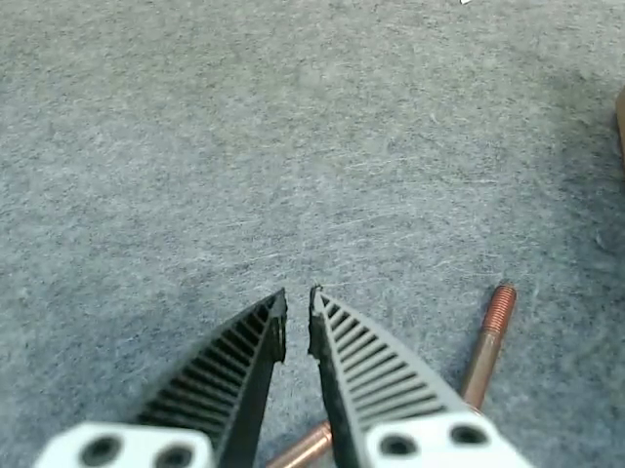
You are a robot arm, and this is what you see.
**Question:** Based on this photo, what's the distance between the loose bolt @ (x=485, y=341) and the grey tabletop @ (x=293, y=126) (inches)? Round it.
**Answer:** 7in

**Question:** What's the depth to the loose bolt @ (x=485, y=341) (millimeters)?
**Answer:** 186mm

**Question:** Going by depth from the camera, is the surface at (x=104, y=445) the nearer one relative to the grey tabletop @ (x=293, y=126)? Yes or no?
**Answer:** yes

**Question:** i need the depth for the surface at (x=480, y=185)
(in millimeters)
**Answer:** 245mm

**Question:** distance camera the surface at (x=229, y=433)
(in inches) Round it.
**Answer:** 3in

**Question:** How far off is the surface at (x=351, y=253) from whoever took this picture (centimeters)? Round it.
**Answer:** 22cm

